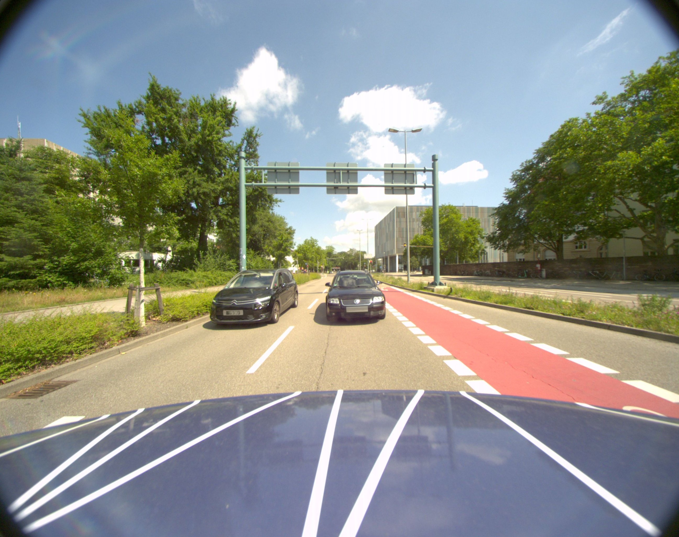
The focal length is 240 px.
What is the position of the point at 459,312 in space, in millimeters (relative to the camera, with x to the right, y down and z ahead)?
(4071, 1433, 8177)

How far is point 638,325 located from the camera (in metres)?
5.42

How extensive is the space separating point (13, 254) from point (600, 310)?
2400 cm

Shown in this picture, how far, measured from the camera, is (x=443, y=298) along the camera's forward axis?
36.2 ft

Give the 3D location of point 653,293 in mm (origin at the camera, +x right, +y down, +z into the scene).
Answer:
(19598, 1366, 14920)

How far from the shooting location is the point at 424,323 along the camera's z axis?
22.7 ft

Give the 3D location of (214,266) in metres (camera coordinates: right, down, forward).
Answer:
(-11.66, -0.48, 22.05)

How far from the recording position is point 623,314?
6288 mm

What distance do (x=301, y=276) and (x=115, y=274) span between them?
15380mm

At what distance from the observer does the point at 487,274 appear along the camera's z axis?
3787cm

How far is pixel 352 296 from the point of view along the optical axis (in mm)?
6352

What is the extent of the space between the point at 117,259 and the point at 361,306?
16887mm

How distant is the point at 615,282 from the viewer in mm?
20695

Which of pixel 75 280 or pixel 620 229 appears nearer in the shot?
pixel 75 280

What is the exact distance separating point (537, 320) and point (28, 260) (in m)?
21.0

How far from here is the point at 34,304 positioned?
9252 millimetres

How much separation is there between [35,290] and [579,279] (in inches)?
1670

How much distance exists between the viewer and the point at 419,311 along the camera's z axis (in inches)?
343

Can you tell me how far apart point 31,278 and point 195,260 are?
11.3m

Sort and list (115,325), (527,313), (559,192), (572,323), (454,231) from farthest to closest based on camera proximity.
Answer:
(454,231)
(559,192)
(527,313)
(572,323)
(115,325)

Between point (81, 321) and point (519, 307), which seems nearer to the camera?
point (81, 321)

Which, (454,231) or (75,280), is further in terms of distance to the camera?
(454,231)

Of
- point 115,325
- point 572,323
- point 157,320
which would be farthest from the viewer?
point 157,320
